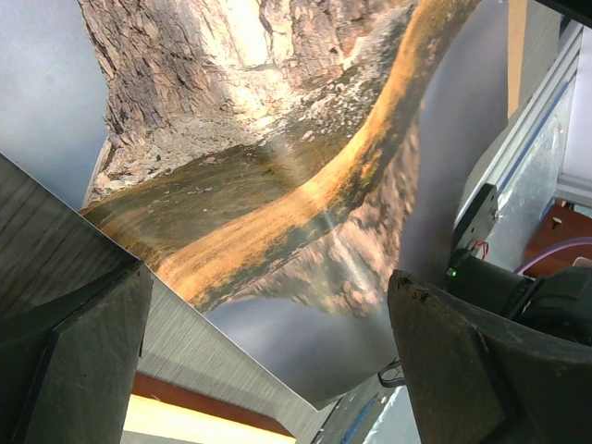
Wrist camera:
Prompt: Find the depth of pixel column 63, row 237. A rough figure will do. Write numbers in words.
Response: Twelve centimetres.

Prompt: Find the depth of pixel column 359, row 403. A rough figure will do. Write numbers in words.
Response: Thirty-seven centimetres.

Prompt: Find the depth of pixel column 391, row 221. A rough figure will do. Write numbers in words.
Response: Twenty-seven centimetres.

Prompt: Find the depth of pixel column 27, row 41. A rough figure will do. Write numbers in words.
Response: Nine centimetres.

Prompt: Find the depth of pixel column 511, row 30. A rough figure will do. Write numbers in words.
Response: Thirty centimetres.

Prompt: Find the depth of pixel column 379, row 105. A rough figure will do. Write numbers in words.
Response: Twenty-one centimetres.

Prompt: Can you estimate how far pixel column 391, row 221 is from pixel column 27, row 41? A rough figure will do. Write numbers in words.
Response: Twenty-two centimetres.

Prompt: Could you estimate how far pixel column 450, row 127 is from the camera? A rough figure will do. Write numbers in words.
Response: Twenty-nine centimetres.

